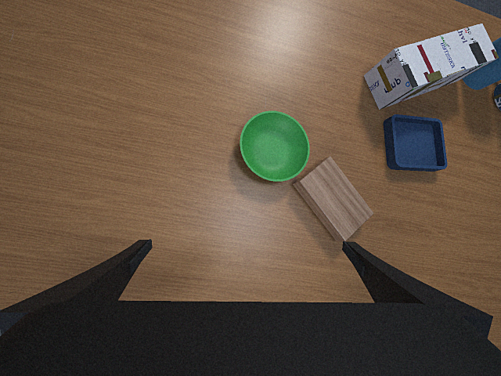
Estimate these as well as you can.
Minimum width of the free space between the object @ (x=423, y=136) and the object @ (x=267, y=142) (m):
0.160 m
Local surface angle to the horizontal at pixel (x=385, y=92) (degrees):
90 deg
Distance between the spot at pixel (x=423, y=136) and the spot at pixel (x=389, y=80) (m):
0.132 m
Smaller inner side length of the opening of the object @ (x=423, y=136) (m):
0.083 m
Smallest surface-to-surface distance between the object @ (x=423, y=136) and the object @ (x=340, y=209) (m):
0.097 m
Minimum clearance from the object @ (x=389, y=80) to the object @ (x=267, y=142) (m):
0.171 m
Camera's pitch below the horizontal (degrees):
74 deg
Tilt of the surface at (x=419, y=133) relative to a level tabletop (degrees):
0 deg
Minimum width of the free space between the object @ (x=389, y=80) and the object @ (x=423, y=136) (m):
0.021 m
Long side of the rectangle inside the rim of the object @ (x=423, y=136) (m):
0.097 m
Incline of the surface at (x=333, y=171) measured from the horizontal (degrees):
0 deg
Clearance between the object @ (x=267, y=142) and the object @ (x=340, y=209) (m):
0.009 m
